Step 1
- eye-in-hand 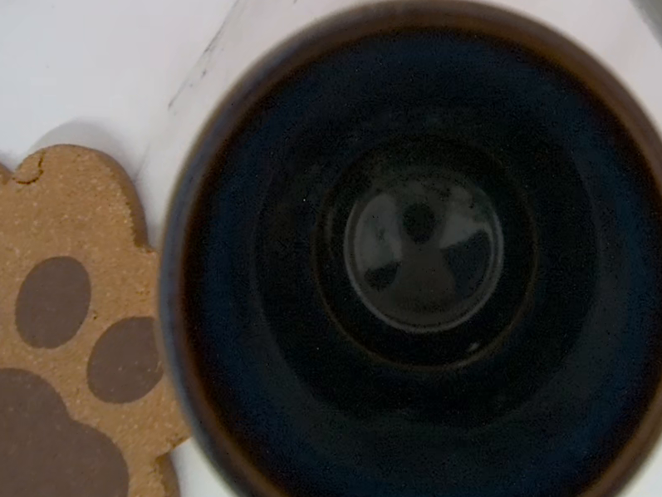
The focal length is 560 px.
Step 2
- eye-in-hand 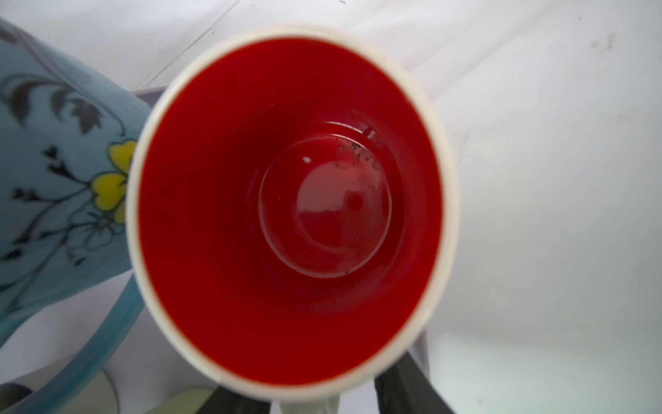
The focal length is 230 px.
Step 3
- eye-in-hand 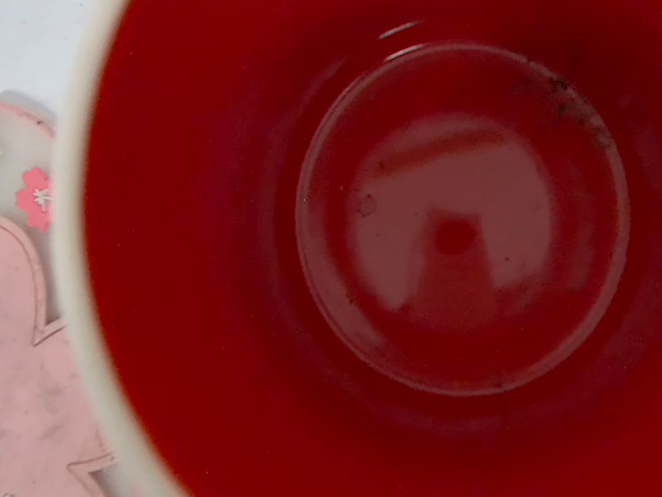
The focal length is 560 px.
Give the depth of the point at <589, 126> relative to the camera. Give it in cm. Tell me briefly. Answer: Estimated at 11 cm.
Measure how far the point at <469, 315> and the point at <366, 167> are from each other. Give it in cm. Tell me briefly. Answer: Best guess: 4 cm.
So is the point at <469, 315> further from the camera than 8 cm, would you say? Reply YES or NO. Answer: YES
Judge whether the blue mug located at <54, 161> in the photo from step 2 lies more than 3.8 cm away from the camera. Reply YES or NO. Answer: YES
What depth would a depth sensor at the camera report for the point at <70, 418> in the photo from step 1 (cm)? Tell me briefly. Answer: Around 17 cm.
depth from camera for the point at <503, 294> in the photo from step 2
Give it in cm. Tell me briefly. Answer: 12 cm from the camera.
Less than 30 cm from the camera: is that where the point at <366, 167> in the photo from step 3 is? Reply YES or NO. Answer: YES
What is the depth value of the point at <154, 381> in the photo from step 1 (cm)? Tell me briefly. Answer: 16 cm or so.
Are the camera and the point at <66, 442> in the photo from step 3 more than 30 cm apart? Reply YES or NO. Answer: NO
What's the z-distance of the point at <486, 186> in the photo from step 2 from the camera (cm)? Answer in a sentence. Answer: That's 12 cm.
